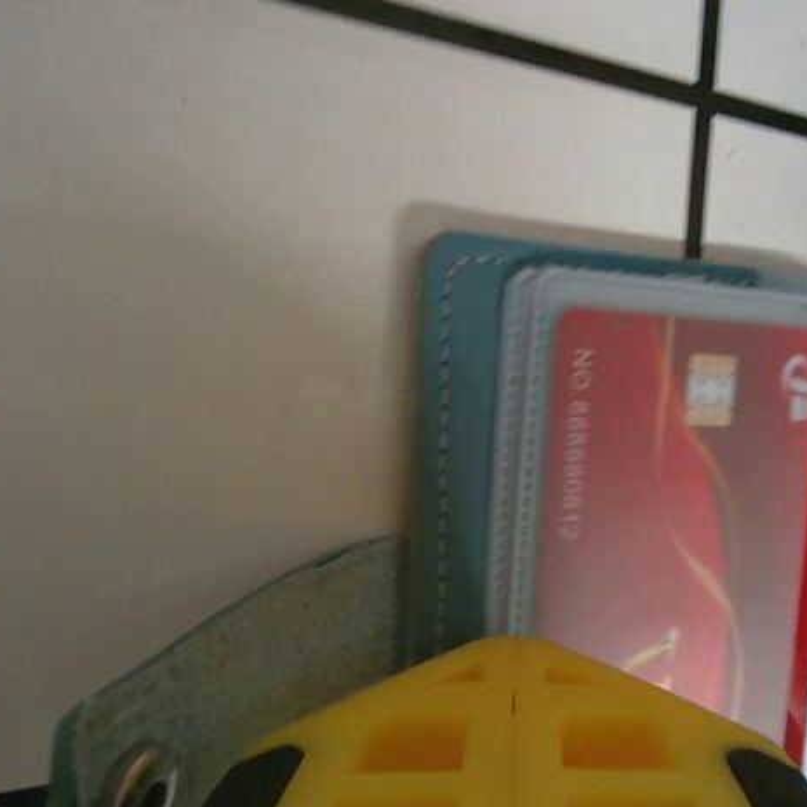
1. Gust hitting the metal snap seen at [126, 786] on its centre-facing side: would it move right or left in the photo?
left
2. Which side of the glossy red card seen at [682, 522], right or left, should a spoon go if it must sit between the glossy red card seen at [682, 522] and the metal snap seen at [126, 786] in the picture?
left
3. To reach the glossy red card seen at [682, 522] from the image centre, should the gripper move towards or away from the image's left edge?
away from
